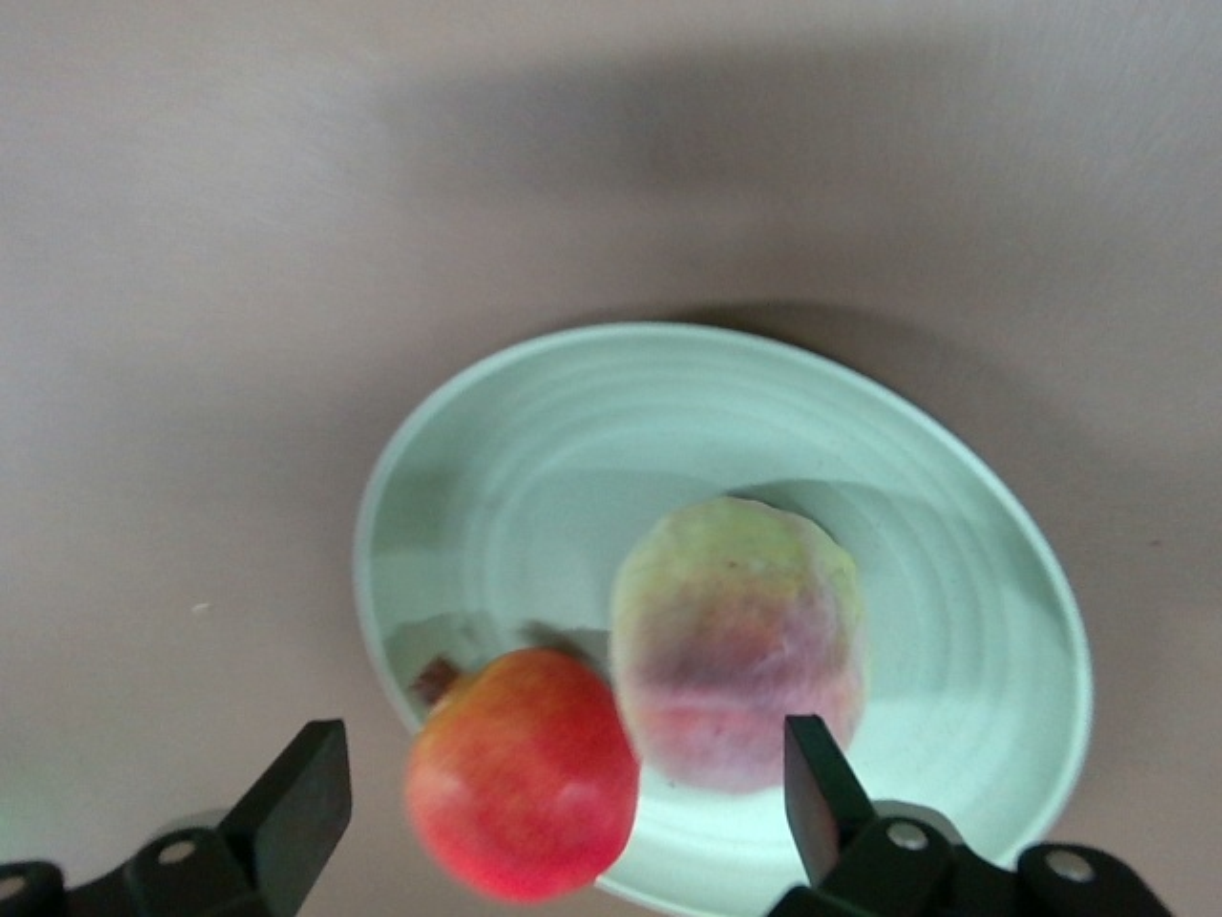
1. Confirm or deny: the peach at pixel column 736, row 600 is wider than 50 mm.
yes
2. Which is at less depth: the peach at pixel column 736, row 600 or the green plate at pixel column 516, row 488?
peach
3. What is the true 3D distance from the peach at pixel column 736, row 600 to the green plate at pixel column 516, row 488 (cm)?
9.3
